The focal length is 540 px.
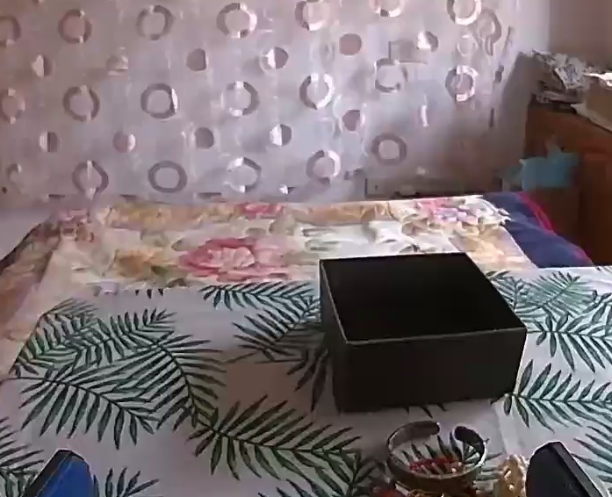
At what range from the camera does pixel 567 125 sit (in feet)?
6.47

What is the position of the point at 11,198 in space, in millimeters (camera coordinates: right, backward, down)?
(-1281, -2109, -241)

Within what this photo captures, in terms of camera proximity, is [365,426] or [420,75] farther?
[420,75]

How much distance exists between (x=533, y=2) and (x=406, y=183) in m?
1.03

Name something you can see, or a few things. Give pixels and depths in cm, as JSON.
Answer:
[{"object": "floral quilt", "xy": [268, 239], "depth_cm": 138.4}]

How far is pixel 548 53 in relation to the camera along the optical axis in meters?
2.17

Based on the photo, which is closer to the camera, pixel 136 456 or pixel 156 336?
pixel 136 456

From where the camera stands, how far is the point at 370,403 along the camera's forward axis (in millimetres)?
347

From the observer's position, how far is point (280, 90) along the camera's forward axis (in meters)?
2.13

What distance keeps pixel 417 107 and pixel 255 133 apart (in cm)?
68.8

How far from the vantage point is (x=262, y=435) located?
1.090 feet

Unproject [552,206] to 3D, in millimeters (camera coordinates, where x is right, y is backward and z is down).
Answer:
(940, -1915, -174)

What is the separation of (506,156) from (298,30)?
3.528 feet

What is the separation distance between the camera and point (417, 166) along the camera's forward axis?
7.558 feet

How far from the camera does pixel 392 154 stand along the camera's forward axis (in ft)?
7.46

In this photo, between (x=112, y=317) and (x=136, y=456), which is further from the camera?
(x=112, y=317)

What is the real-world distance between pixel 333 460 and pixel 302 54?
1991 mm

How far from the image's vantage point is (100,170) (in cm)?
213.7
